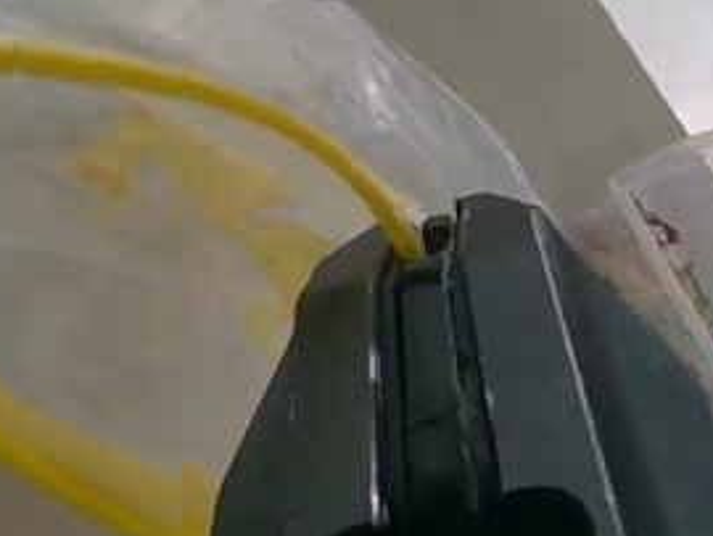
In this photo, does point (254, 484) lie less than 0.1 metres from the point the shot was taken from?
yes

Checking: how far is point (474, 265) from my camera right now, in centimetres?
About 7.8 centimetres from the camera.

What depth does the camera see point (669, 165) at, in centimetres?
39.1 centimetres or so.

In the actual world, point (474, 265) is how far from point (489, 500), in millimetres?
Looks like 20 millimetres.

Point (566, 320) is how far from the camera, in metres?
Roughly 0.072 metres.

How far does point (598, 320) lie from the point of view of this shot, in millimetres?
73 millimetres.

